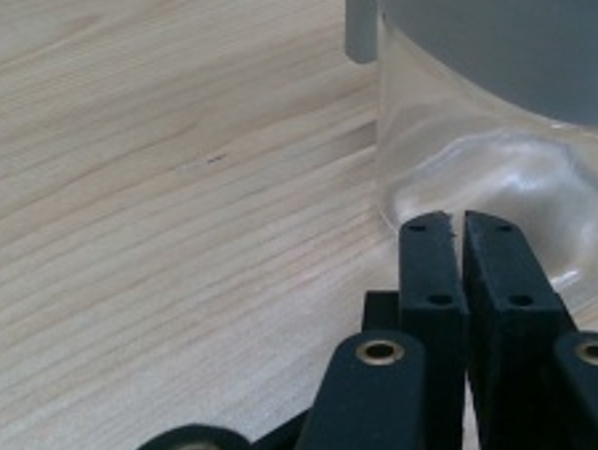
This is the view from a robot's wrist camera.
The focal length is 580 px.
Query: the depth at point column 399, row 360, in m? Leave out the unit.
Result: 0.070
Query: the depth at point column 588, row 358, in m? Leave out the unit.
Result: 0.066
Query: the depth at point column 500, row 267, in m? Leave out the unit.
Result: 0.088
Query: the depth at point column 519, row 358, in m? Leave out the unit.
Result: 0.076
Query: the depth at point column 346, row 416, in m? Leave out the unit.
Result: 0.061
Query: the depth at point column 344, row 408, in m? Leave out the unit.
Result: 0.062
